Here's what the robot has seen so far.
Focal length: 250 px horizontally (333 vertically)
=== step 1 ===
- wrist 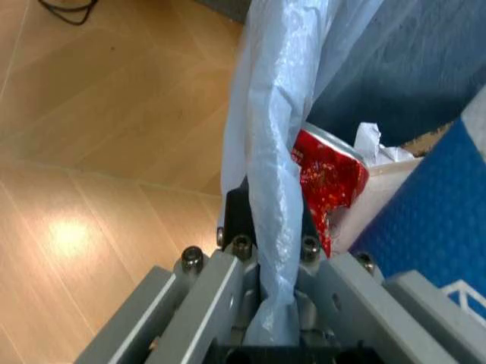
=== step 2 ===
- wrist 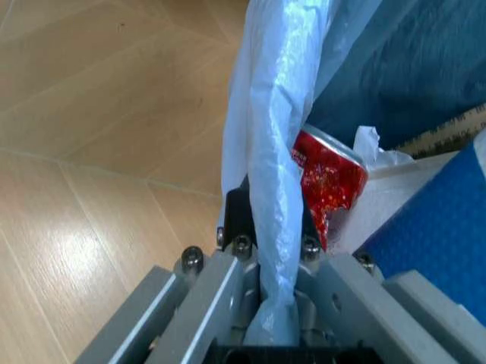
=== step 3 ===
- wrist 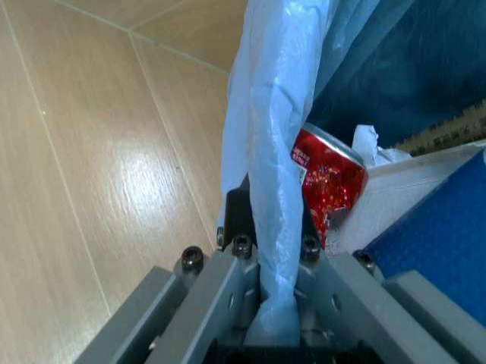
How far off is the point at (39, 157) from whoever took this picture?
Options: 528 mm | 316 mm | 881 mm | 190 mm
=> 316 mm
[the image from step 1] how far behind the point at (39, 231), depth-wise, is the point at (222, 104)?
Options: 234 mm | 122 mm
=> 234 mm
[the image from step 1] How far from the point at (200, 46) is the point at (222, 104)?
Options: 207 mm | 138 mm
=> 207 mm
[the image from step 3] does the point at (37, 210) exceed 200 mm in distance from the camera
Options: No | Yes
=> Yes
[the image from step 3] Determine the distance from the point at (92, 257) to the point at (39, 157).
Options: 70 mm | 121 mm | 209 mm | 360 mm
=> 121 mm
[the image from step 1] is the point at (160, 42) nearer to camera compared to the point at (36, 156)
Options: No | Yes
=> No
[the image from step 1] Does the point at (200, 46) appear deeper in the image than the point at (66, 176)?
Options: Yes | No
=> Yes
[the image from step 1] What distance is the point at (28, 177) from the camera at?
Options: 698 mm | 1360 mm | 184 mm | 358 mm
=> 698 mm
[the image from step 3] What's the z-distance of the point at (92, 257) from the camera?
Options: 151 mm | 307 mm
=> 307 mm
